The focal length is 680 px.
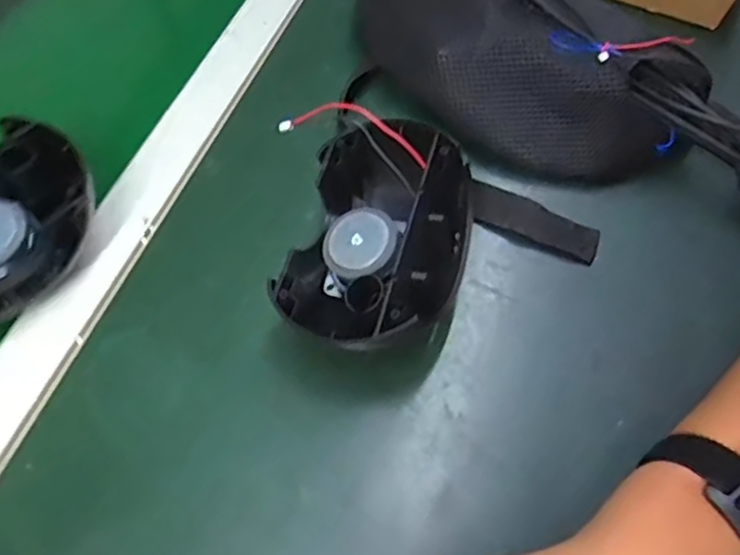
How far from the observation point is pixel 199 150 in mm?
486

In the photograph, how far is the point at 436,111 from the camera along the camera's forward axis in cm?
46.2

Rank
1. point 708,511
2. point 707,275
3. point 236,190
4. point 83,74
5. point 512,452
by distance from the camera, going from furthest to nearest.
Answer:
1. point 83,74
2. point 236,190
3. point 707,275
4. point 512,452
5. point 708,511

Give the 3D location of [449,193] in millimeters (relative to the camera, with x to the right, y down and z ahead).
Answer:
(46, -49, 387)

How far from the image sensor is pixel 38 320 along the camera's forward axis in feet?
1.37

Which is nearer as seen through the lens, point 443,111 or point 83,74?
point 443,111

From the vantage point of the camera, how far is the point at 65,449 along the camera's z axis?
38.9 centimetres

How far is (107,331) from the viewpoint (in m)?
0.42

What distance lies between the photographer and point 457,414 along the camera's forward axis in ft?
1.26

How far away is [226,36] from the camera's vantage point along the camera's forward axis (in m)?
0.53

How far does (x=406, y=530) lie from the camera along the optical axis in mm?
359

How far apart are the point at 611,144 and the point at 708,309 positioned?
0.403ft

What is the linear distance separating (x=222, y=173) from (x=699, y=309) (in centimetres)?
33.0

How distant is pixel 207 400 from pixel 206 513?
6.0 cm

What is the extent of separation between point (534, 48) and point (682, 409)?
24.1 cm

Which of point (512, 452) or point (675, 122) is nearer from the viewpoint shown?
point (512, 452)

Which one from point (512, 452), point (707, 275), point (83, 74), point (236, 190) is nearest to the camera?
point (512, 452)

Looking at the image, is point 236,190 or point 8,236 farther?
point 236,190

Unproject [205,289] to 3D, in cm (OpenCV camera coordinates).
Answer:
(-10.3, 0.7, 43.7)

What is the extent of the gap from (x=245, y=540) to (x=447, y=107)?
29.2cm

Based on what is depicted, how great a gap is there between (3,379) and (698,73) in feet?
1.55

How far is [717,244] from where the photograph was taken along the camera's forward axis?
0.43 m

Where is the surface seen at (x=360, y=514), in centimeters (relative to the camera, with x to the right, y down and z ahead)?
(-0.4, 12.3, 36.4)
